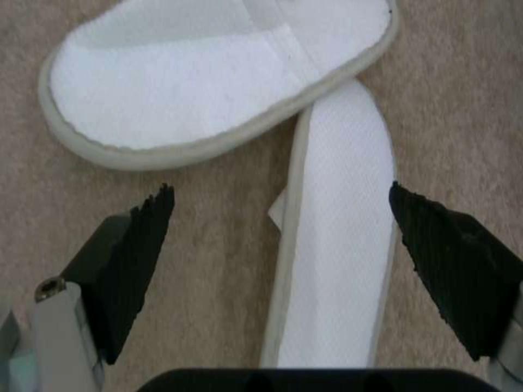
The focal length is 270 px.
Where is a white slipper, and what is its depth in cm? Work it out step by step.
Location: (162, 83)
Opposite edges: (38, 84), (338, 84)
Size in the image = 338 - 38 = 300 px
Real size ~ 19.3 cm
Depth = focal length * real size / size in the image = 270 * 19.3 / 300 = 17.4 cm
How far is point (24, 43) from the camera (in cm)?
17.8
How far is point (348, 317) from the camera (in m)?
0.18
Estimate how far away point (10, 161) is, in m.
0.17
